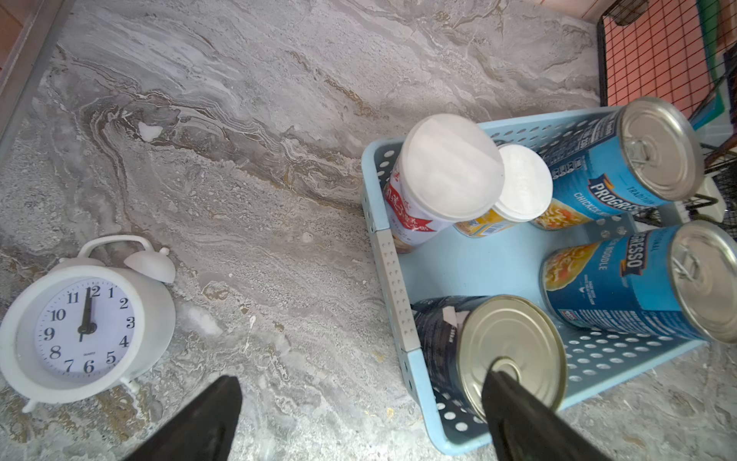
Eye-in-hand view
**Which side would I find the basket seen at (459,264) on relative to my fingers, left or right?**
right

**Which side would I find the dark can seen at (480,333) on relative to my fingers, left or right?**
right

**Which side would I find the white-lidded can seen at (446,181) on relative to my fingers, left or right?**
right

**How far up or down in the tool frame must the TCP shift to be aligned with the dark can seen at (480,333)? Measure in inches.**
down by 1.2

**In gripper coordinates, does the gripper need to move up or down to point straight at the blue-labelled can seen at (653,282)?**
down

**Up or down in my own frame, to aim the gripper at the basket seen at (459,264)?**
down

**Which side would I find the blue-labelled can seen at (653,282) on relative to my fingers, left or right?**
right

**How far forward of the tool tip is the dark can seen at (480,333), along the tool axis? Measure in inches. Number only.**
1.9

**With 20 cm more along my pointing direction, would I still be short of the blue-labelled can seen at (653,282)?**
No.

